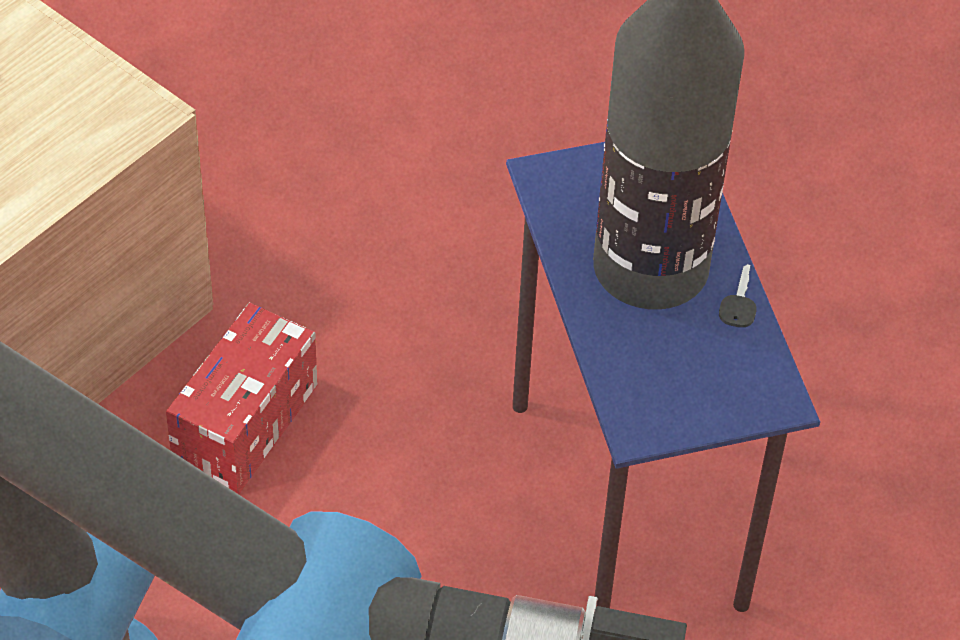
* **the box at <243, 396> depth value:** 2.0m
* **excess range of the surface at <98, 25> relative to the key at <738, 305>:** 0.6m
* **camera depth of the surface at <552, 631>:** 1.6m
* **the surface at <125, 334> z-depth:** 2.1m
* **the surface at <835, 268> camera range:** 2.2m
